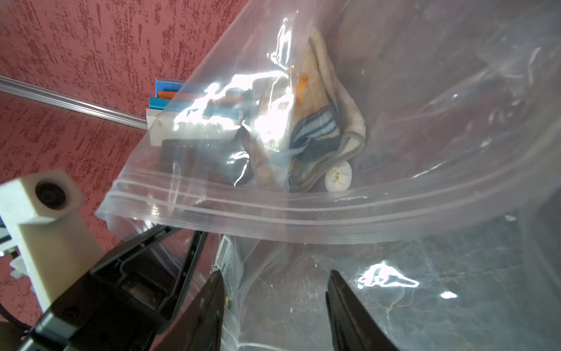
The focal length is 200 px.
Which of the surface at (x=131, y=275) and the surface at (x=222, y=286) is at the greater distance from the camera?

the surface at (x=131, y=275)

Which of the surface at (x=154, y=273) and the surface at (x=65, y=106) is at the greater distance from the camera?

the surface at (x=65, y=106)

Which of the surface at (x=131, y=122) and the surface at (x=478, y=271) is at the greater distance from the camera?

the surface at (x=131, y=122)

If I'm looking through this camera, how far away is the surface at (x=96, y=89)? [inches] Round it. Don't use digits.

twenty-seven inches

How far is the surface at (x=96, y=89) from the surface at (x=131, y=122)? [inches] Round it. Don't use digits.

six inches

